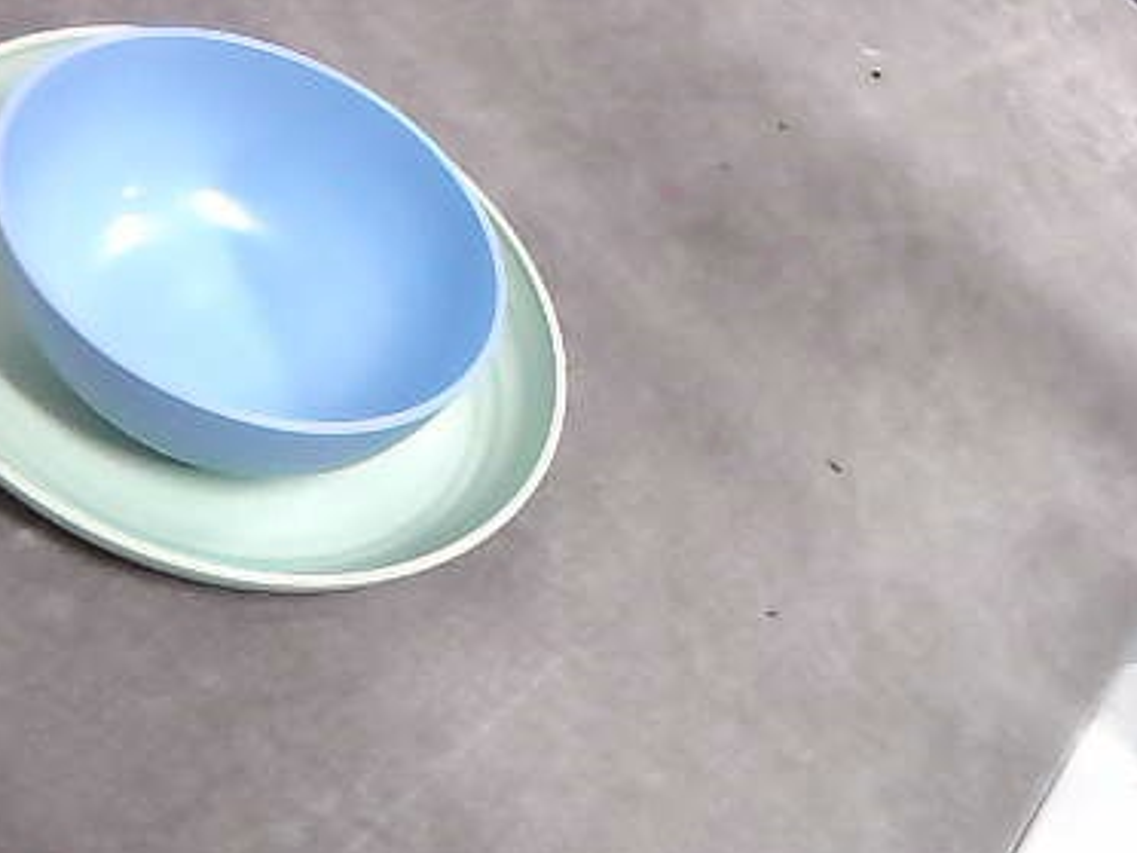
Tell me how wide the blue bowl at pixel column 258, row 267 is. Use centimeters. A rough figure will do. Roughly 14cm.
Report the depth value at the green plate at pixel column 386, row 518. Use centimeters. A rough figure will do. 41cm, roughly.
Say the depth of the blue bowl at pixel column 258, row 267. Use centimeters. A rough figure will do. That's 43cm.
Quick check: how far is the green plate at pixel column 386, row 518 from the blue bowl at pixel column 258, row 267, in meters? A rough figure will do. I get 0.10m.
